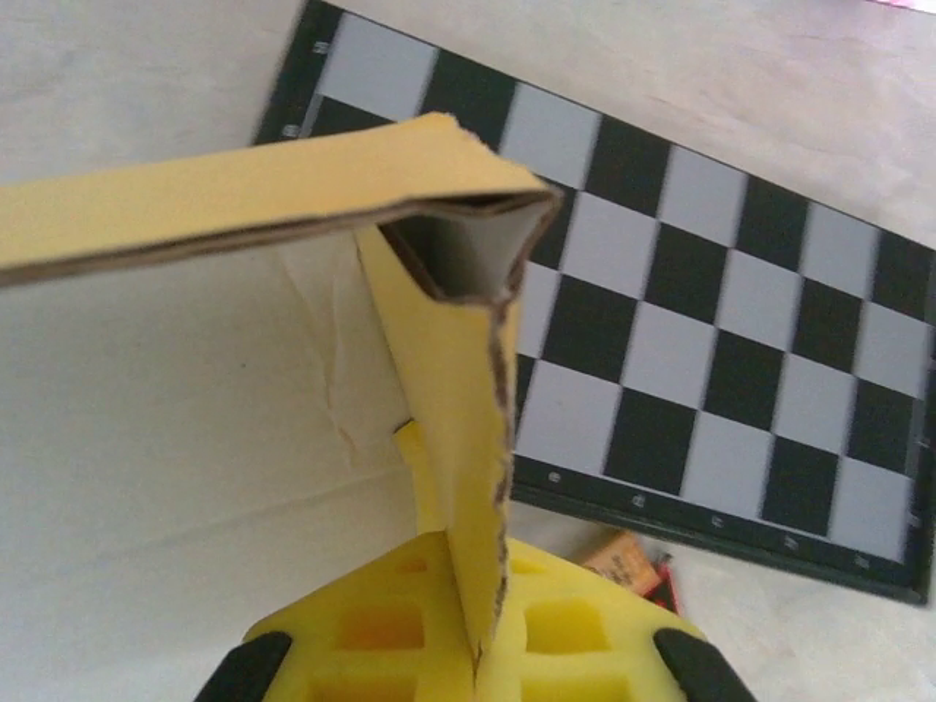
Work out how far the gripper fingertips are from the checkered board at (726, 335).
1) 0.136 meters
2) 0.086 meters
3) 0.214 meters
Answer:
3)
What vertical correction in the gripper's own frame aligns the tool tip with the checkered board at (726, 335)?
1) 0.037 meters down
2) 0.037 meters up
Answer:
1)
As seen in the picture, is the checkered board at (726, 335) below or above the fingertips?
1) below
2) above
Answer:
2)
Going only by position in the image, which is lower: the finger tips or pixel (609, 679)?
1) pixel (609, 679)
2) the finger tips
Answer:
1)
